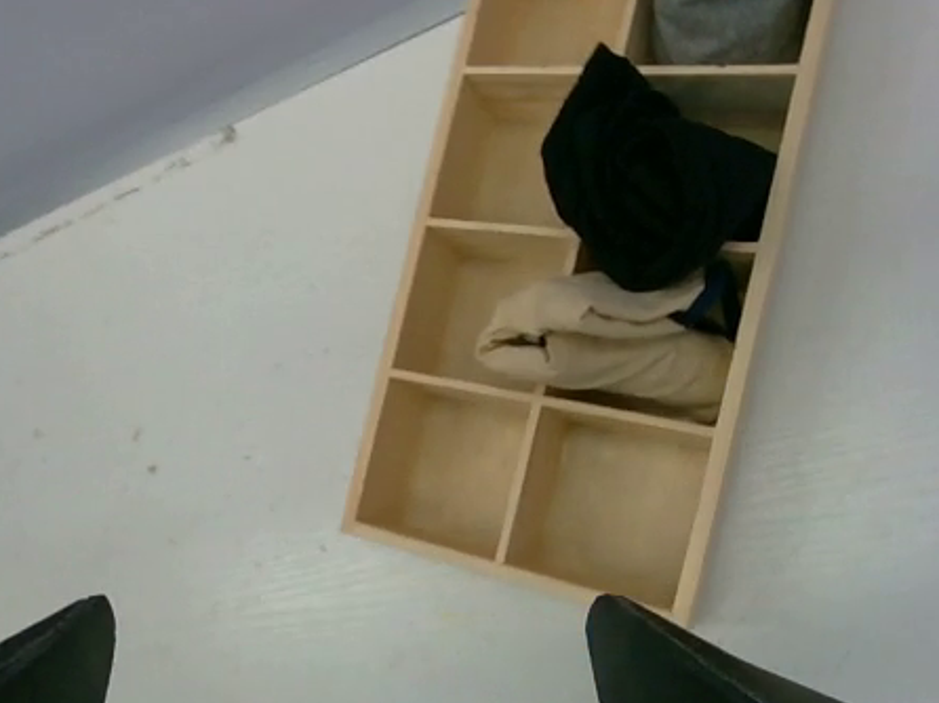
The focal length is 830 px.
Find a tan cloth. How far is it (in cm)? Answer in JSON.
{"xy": [577, 333], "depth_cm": 33.3}
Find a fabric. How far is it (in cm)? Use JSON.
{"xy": [651, 186], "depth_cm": 31.4}
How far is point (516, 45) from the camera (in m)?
0.427
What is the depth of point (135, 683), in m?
0.509
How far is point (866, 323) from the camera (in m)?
0.349
